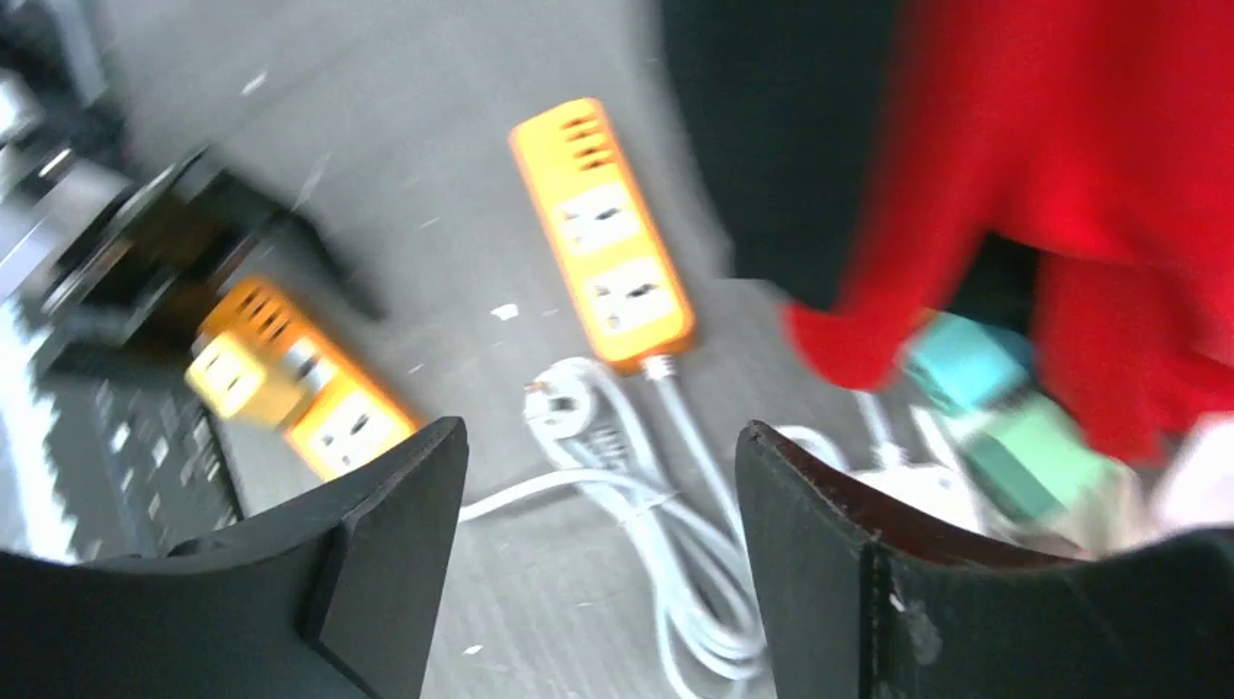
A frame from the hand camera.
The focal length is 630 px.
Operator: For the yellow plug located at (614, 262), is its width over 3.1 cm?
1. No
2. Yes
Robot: 2.
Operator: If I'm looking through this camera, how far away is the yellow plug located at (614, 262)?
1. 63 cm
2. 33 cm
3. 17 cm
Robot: 2.
